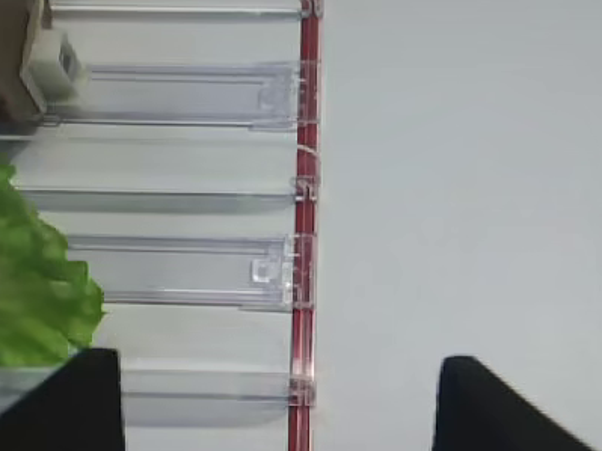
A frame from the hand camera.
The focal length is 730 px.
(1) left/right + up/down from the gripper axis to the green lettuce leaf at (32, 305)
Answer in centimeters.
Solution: Go 10.8cm left and 7.4cm down.
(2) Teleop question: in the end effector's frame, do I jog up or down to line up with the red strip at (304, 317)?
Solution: Go down.
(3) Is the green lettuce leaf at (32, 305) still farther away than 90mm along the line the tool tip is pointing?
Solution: yes
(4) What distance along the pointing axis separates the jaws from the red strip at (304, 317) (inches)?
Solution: 8.5in from the fingertips.
